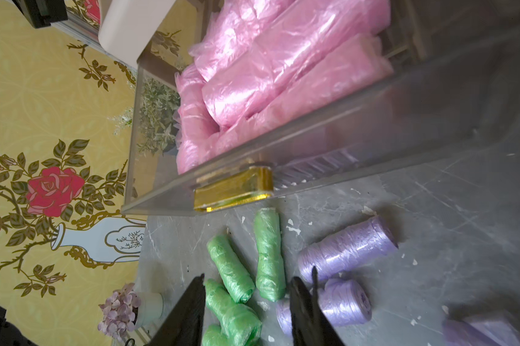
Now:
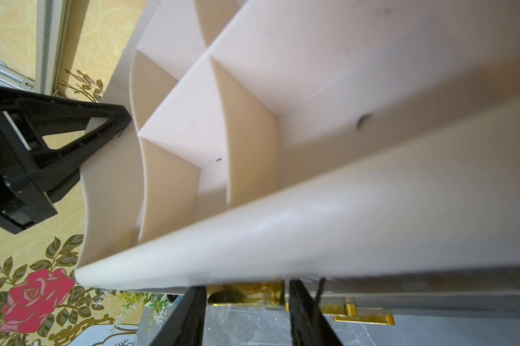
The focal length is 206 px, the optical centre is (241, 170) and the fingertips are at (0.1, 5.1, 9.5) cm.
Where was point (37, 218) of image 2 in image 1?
[53, 10]
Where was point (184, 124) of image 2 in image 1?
out of view
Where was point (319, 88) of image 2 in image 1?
out of view
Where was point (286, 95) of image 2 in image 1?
out of view
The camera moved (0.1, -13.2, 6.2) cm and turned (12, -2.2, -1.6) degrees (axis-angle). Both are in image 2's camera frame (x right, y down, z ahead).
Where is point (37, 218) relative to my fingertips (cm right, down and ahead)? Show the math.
Same point in image 1: (53, 10)
Lens distortion: small, but non-square pixels can throw off triangulation
Depth ≈ 15.5 cm
Right of the camera ≈ -15.4 cm
Down from the camera ≈ 3.4 cm
From the fingertips = (right, down, depth) − fingertips = (-15.4, 3.4, 15.5) − (0.1, 5.1, 9.5) = (-15.5, -1.7, 6.0) cm
Between the fingers? no
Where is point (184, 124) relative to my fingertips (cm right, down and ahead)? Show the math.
Same point in image 1: out of view, so can't triangulate
Depth ≈ 9.6 cm
Right of the camera = (x − centre x) × depth ÷ focal length = (184 − 241) × 9.6 ÷ 206 = -2.7 cm
Down from the camera = (y − centre y) × depth ÷ focal length = (124 − 170) × 9.6 ÷ 206 = -2.1 cm
From the fingertips = (right, down, depth) − fingertips = (-2.7, -2.1, 9.6) − (0.1, 5.1, 9.5) = (-2.8, -7.2, 0.1) cm
Between the fingers? no
